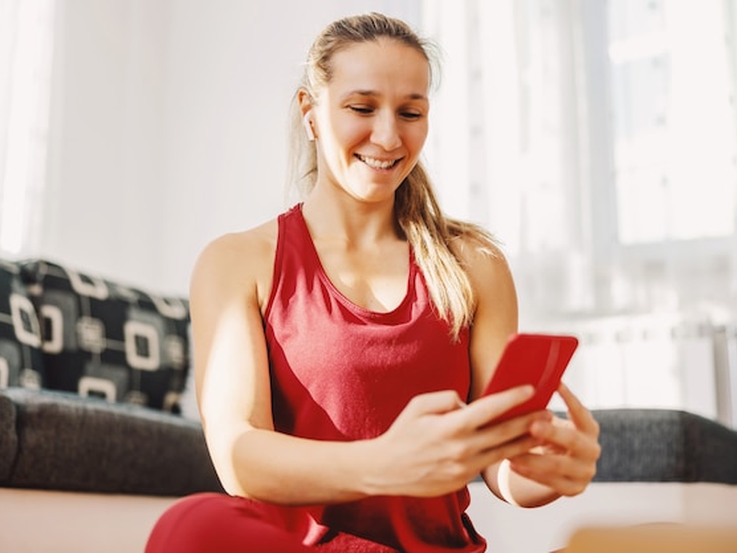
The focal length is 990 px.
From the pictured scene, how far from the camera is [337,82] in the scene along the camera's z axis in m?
1.19

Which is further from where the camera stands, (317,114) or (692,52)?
(692,52)

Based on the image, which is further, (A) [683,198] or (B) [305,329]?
(A) [683,198]

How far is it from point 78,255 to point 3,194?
0.45 meters

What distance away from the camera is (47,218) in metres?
3.48

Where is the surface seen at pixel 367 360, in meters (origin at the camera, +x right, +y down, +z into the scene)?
(0.00, 0.09, 1.07)

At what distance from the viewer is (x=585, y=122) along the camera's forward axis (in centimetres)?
305

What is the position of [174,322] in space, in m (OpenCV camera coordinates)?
(-0.60, 0.14, 3.08)

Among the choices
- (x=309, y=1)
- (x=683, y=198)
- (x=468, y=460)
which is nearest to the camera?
(x=468, y=460)

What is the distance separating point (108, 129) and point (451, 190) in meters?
1.47

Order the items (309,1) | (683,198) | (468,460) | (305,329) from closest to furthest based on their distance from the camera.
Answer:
(468,460)
(305,329)
(683,198)
(309,1)

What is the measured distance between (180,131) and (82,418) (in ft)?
7.19

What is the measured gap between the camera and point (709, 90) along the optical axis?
2.84m

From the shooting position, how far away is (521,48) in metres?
3.15

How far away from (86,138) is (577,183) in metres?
1.87

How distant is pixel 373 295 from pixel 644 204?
1.93m

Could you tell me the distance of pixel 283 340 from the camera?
43.7 inches

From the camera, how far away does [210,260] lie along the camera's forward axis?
1161mm

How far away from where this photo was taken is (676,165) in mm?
2866

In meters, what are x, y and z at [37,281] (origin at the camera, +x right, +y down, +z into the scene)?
(-0.92, 0.01, 2.76)

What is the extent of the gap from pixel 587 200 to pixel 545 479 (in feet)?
7.16

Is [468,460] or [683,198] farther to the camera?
[683,198]

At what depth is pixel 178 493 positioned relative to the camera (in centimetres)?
230
